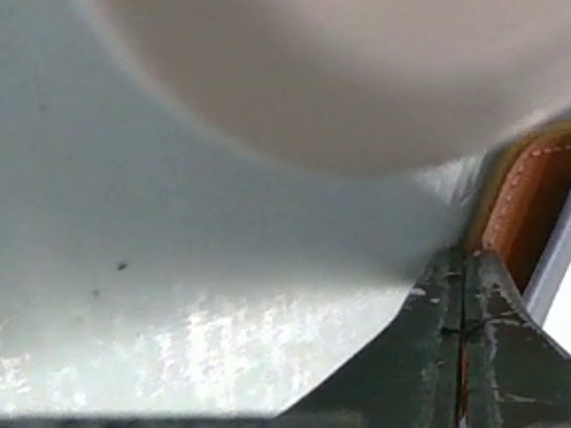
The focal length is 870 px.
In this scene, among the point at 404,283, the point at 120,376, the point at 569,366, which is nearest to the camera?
the point at 569,366

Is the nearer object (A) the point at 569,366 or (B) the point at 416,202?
(A) the point at 569,366

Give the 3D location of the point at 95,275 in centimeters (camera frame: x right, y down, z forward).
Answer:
(-2.2, 0.7, 11.4)

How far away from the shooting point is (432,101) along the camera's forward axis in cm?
12.4

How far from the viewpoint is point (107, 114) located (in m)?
0.101

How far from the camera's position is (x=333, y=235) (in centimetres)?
13.1

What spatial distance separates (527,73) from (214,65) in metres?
0.053

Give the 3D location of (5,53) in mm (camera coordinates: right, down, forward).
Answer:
(-27, -16, 91)

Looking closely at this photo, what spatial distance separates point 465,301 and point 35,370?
0.055 meters

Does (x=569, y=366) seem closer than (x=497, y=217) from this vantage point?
Yes

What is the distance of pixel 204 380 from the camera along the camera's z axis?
13.6 centimetres

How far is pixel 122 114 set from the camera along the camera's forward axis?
4.00 inches

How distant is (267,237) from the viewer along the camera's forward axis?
12.4cm

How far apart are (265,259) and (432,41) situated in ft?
0.127

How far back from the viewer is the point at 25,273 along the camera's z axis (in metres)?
0.109

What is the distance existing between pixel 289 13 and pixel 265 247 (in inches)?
1.40

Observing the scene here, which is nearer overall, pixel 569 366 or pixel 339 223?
pixel 569 366

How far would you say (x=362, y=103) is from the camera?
118mm

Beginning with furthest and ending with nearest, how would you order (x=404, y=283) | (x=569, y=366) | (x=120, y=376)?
(x=404, y=283)
(x=120, y=376)
(x=569, y=366)

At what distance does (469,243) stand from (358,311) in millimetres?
22

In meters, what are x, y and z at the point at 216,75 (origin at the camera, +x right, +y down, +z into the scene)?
(-0.007, -0.016, 0.104)

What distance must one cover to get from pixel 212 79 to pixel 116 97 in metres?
0.011

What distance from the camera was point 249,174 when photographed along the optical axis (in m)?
0.116
